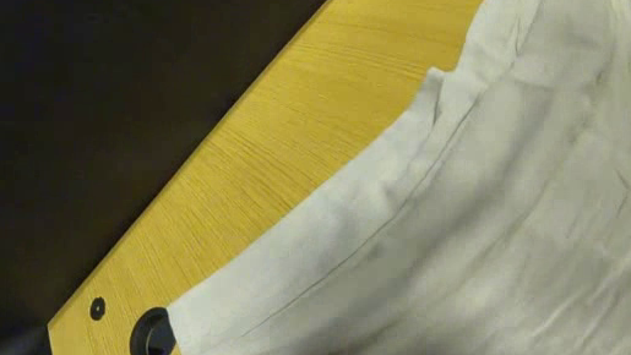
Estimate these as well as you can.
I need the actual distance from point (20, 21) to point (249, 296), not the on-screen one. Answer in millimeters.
238 mm.
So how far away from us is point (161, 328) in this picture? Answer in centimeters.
25.5 cm.
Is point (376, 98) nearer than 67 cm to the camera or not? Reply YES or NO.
YES.
